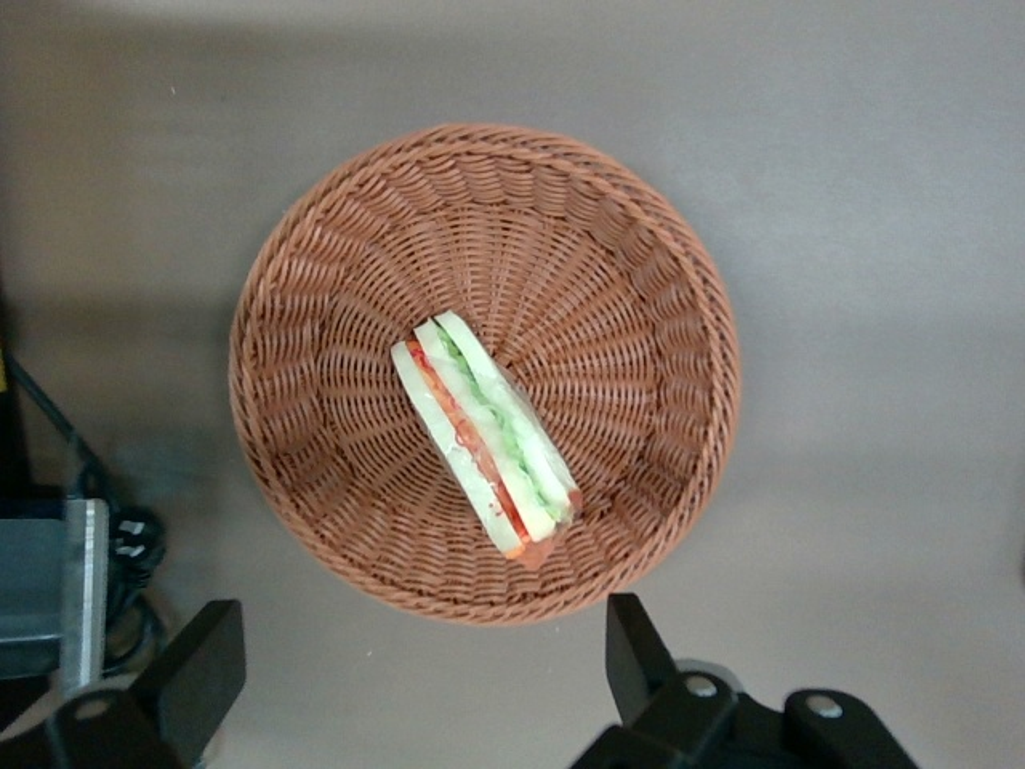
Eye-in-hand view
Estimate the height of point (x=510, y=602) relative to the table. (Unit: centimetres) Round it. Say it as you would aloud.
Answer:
five centimetres
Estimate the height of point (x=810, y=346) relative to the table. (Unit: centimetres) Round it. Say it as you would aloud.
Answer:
zero centimetres
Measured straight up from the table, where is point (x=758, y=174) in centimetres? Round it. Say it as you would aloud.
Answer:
zero centimetres
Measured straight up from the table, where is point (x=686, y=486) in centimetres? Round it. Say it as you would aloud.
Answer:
six centimetres
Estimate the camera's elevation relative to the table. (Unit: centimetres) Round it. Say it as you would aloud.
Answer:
forty centimetres
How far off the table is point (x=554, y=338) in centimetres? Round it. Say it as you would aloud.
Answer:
two centimetres
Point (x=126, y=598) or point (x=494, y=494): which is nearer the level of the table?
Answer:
point (x=126, y=598)
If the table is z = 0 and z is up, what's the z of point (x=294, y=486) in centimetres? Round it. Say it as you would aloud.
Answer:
four centimetres
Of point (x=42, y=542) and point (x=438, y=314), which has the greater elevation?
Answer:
point (x=42, y=542)
